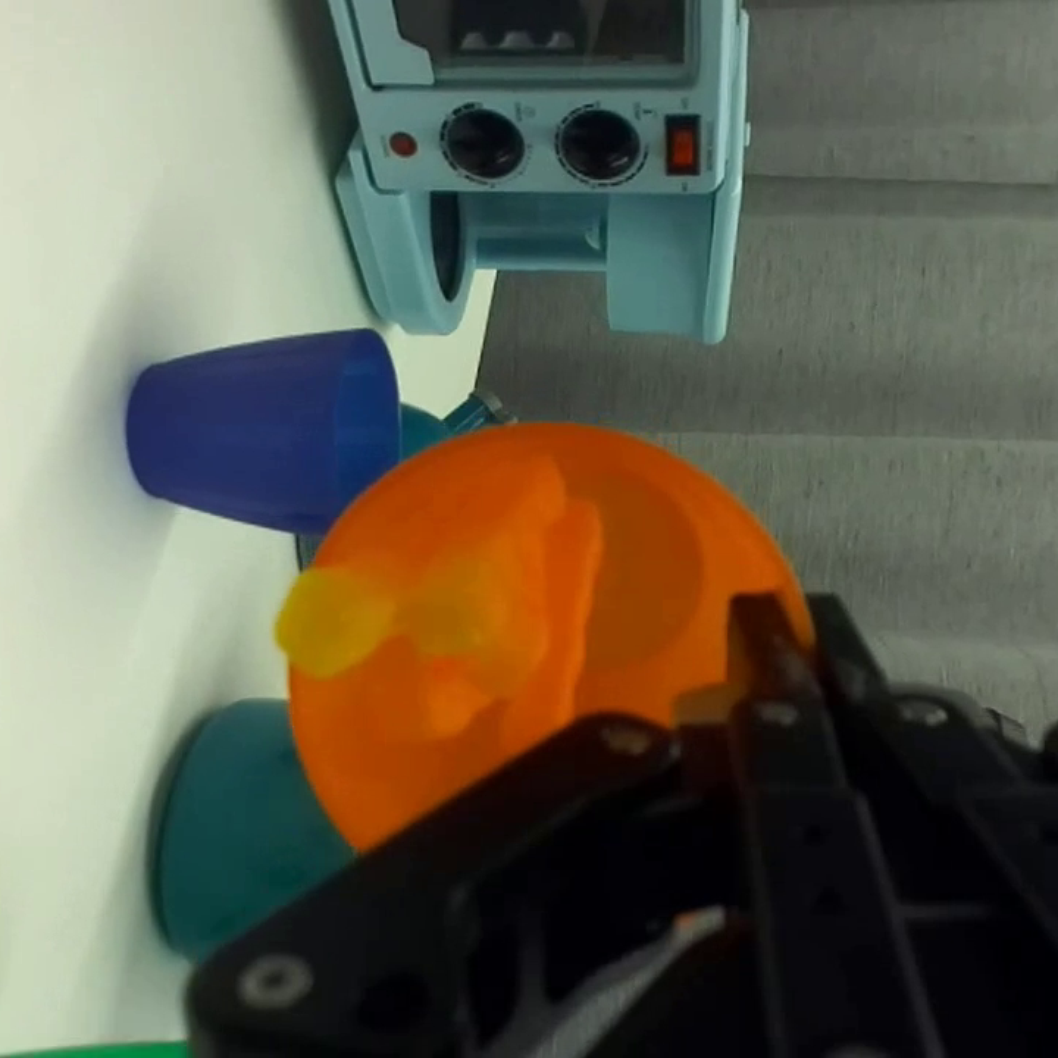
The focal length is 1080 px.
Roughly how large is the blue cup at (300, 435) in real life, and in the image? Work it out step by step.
Physical size ≈ 10.1 cm
Edge pixels: (129, 453), (399, 425)
Size in pixels = √((399 − 129)² + (453 − 425)²) = 271 px
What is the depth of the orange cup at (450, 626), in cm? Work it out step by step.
Physical size ≈ 8.0 cm
Edge pixels: (289, 692), (742, 508)
Size in pixels = √((742 − 289)² + (692 − 508)²) = 489 px
Depth = focal length × physical size / size in pixels = 1080 × 8.0 / 489 = 17.7 cm
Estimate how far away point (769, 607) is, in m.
0.16
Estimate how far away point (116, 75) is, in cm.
35.5
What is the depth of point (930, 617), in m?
1.08
